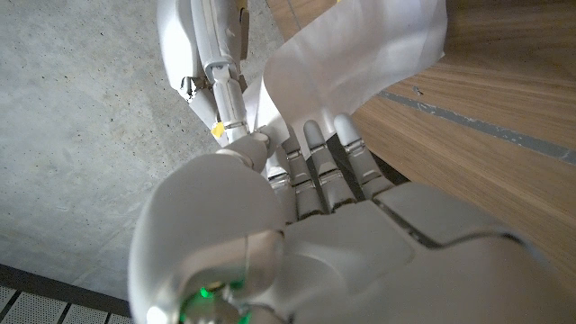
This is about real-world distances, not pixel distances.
Going straight from the point at [72, 116] to the point at [466, 193] covers 116.3 cm.
For the point at [165, 167] versus the point at [212, 41], closer to the camera is the point at [212, 41].
The distance from the camera to the point at [55, 127] is 70.7 cm.
Relative to the camera, the point at [72, 116] sits at a depth of 70.9 cm.
Looking through the camera, the point at [345, 123] is about 14.6 cm away.
Looking through the camera, the point at [124, 274] is about 111.4 cm away.
In camera coordinates, the point at [466, 193] has a depth of 38.0 cm.
